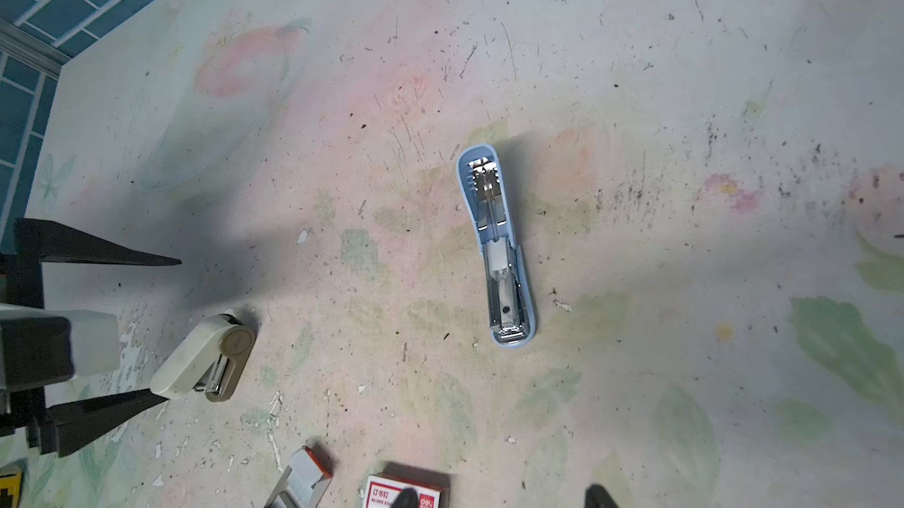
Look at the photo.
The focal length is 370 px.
To aim the arm at the blue stapler @ 496,254, jog it 0.003 m right and 0.009 m up.
Seen from the wrist camera, the beige stapler @ 202,360 is offset from the fingertips by 0.219 m left.
I need to move sideways to line up with the staples @ 297,502, and the move is 0.135 m left.
The blue stapler @ 496,254 lies at roughly 0.220 m from the camera.
